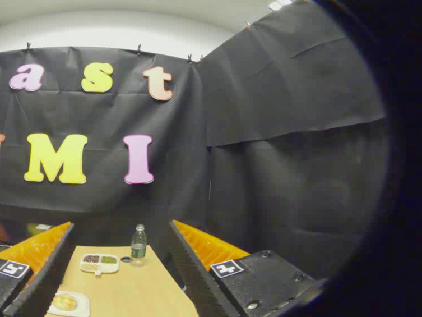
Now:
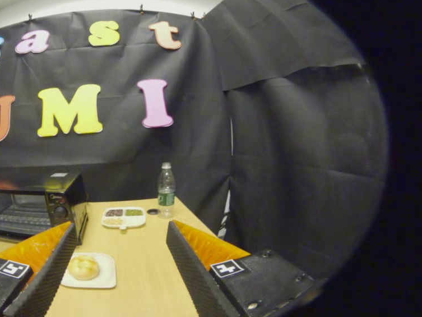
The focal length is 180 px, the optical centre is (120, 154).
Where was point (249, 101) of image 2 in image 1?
[230, 160]
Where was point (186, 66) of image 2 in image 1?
[174, 119]
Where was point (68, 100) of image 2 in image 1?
[55, 149]
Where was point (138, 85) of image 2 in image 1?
[123, 140]
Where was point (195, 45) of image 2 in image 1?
[186, 95]
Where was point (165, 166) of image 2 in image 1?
[138, 228]
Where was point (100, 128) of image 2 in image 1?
[83, 180]
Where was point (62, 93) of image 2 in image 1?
[50, 141]
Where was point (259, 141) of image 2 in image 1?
[234, 200]
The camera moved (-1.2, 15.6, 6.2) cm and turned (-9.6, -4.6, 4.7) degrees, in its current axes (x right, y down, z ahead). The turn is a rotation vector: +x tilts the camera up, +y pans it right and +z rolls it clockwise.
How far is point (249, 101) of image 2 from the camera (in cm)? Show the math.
Same point in image 1: (230, 160)
Lens distortion: too large to triangulate
Depth ≈ 70.1 cm
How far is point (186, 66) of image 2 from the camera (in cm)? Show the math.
Same point in image 1: (174, 119)
Lens distortion: too large to triangulate
Depth ≈ 89.3 cm
